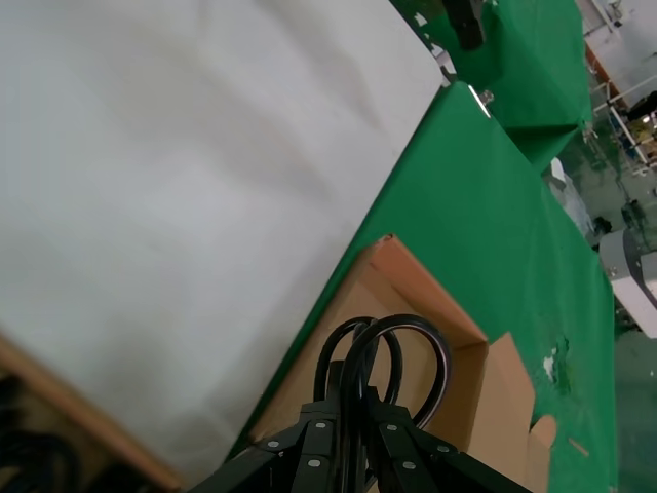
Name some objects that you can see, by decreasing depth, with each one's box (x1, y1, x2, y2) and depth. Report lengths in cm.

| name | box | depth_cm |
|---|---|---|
| brown cardboard box | [250, 236, 556, 493] | 43.0 |
| brown cardboard box | [0, 331, 183, 492] | 22.4 |

